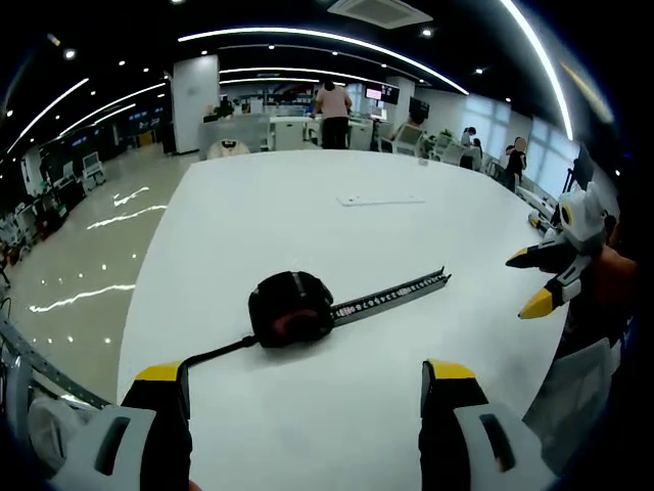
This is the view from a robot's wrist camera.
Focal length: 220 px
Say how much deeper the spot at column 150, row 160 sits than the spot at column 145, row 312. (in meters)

3.511 m

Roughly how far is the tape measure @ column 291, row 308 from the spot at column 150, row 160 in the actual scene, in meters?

5.831 m

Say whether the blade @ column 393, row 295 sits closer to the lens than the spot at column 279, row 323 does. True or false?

false

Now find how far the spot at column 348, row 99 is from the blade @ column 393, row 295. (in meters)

3.315 m

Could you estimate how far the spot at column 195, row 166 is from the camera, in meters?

0.747 m

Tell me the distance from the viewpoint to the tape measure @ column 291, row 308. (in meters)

0.191 m

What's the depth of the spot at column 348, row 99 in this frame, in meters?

2.551 m

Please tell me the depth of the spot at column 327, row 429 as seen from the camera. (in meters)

0.165 m

